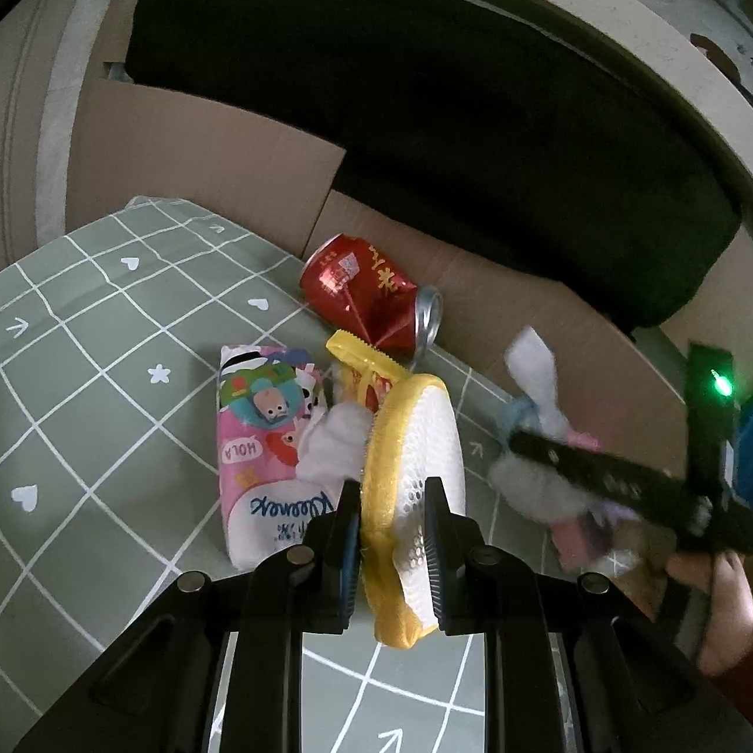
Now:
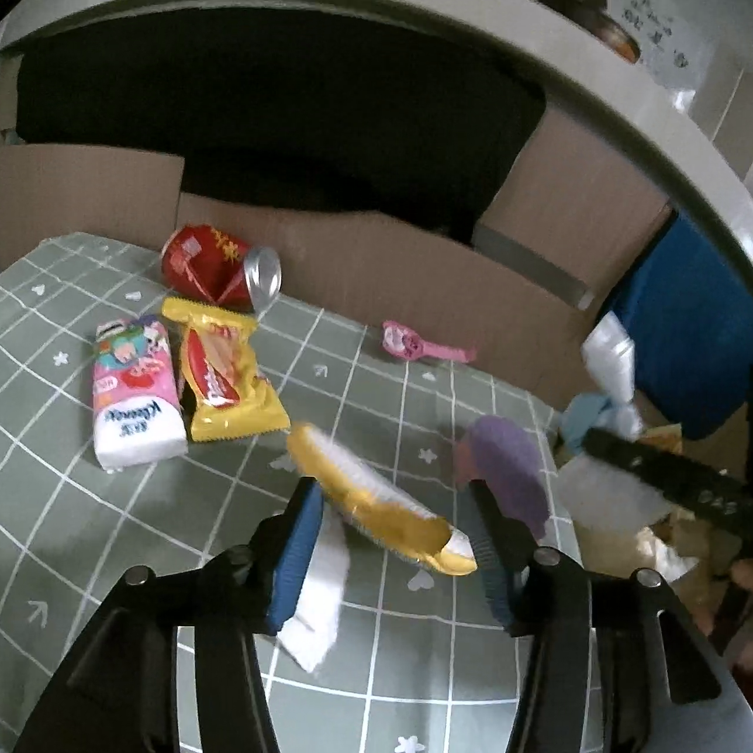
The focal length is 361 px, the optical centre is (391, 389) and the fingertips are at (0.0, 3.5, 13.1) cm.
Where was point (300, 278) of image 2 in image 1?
[453, 328]
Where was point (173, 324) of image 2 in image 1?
[332, 366]
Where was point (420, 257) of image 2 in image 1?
[585, 339]
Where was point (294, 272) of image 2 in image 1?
[452, 321]
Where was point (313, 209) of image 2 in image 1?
[486, 257]
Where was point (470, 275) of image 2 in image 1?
[625, 368]
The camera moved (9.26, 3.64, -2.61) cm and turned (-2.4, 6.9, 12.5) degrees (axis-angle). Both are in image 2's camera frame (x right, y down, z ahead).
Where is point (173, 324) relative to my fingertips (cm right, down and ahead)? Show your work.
Match in image 1: (332, 366)
Lens distortion: too large to triangulate
Depth by eye ≈ 22.0 cm
Right of the camera ≈ -15.5 cm
Down from the camera ≈ -4.7 cm
Offset = (right, down, depth) - fingertips = (-15.5, -4.7, 22.0) - (0.0, 3.5, 13.1) = (-15.5, -8.2, 8.9) cm
Between the fingers? no
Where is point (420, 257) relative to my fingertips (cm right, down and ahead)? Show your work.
Match in image 1: (585, 339)
Lens distortion: too large to triangulate
Depth by eye ≈ 31.5 cm
Right of the camera ≈ 2.7 cm
Down from the camera ≈ -12.1 cm
Offset = (right, down, depth) - fingertips = (2.7, -12.1, 31.5) - (0.0, 3.5, 13.1) = (2.7, -15.6, 18.4) cm
Between the fingers? no
